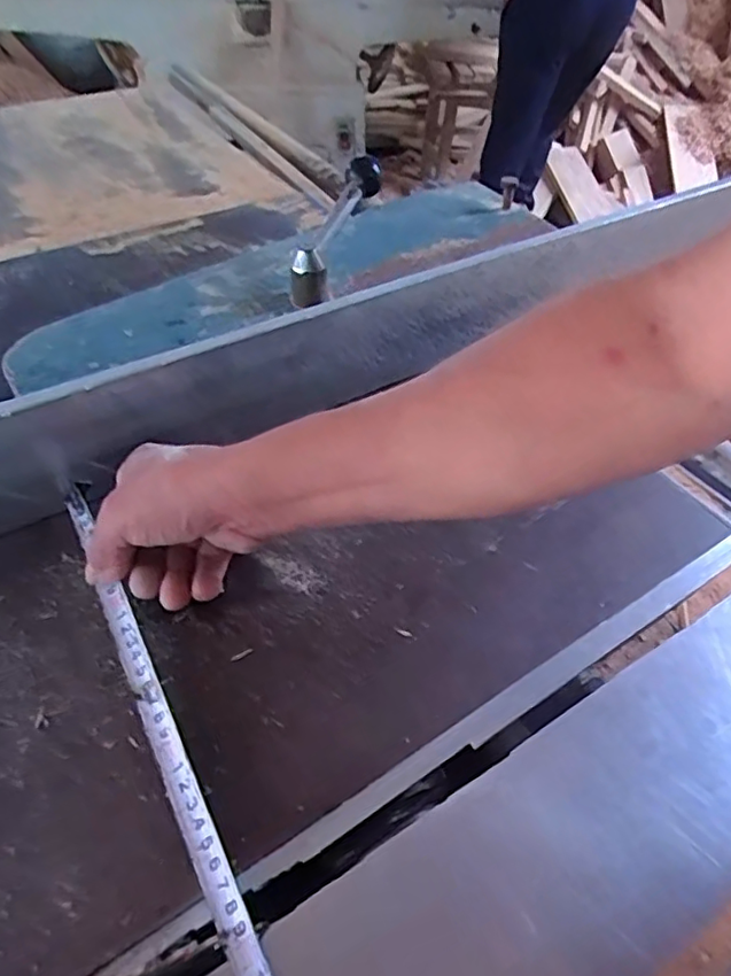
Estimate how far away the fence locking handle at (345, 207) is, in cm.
52.5
